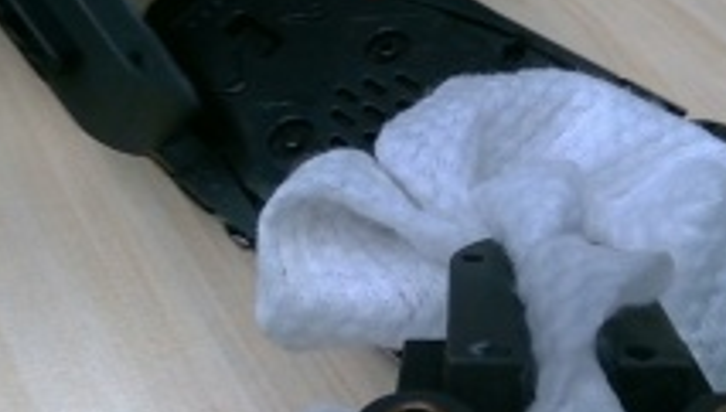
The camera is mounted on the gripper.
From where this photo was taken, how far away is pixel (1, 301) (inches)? 6.7 in
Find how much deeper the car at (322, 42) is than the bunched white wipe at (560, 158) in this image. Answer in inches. 2.4 in
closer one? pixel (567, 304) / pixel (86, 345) pixel (567, 304)
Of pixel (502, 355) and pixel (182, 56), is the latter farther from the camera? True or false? true
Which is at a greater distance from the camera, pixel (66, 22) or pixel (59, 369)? pixel (59, 369)
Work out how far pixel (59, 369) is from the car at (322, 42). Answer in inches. 3.4 in
